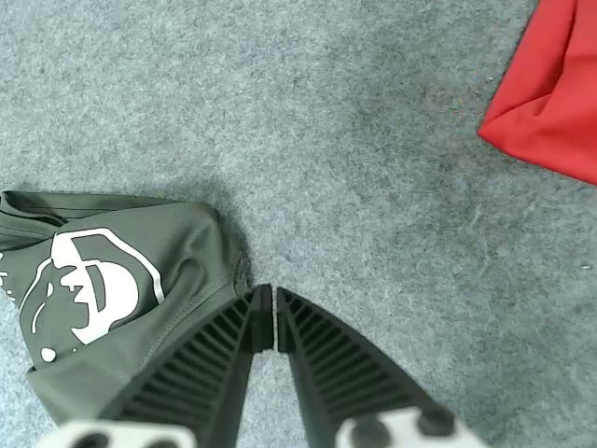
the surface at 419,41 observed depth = 269 mm.
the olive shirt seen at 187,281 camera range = 279 mm.
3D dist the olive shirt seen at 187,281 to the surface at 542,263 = 223 mm.
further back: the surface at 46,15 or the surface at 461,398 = The surface at 46,15.
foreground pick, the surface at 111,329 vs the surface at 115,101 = The surface at 111,329.
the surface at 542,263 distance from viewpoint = 257 mm.
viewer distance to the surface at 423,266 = 269 mm.
